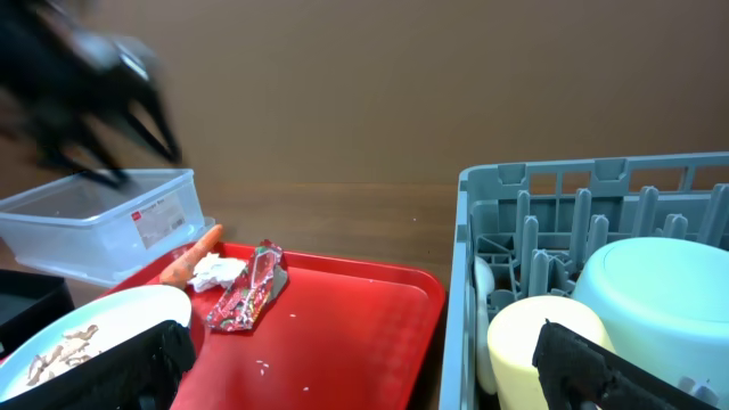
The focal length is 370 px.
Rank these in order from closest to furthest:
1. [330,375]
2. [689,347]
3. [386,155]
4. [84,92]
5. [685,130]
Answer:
[689,347] → [84,92] → [330,375] → [685,130] → [386,155]

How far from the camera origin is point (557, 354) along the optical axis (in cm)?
8.6

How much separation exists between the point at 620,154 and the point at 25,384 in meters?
0.752

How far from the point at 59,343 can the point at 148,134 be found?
0.278 meters

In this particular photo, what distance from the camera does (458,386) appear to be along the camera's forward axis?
177mm

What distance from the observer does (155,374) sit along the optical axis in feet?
0.268

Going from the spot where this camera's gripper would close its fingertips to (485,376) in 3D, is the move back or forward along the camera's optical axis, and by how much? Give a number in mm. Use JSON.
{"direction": "forward", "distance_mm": 136}

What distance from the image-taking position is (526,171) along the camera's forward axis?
39.6 cm

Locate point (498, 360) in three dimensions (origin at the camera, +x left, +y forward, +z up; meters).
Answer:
(-0.071, 0.189, -0.081)

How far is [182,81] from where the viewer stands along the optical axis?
0.759 m

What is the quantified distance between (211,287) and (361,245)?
0.195 metres

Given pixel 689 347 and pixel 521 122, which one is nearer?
pixel 689 347

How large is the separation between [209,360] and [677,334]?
0.355 m

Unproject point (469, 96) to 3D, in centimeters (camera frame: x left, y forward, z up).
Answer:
(-16.7, 56.6, 16.5)

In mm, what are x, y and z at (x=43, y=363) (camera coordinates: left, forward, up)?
(319, 368, -161)

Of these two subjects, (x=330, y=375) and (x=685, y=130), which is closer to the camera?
(x=330, y=375)

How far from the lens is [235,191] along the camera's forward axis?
30.21 inches

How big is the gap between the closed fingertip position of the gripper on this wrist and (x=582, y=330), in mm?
144

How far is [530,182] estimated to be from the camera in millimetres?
403

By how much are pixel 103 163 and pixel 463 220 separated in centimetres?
33.6

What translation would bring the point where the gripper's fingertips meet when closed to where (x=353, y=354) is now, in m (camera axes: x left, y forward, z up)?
(0.006, 0.233, -0.099)

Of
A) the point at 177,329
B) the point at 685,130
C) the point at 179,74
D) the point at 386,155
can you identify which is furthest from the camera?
the point at 179,74

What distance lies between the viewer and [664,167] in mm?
359

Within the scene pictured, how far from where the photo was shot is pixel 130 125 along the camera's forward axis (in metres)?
0.272

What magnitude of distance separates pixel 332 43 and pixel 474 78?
237mm

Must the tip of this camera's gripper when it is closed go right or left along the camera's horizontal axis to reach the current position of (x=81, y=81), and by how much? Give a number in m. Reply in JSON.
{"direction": "left", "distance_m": 0.202}

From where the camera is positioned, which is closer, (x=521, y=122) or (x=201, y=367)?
(x=201, y=367)
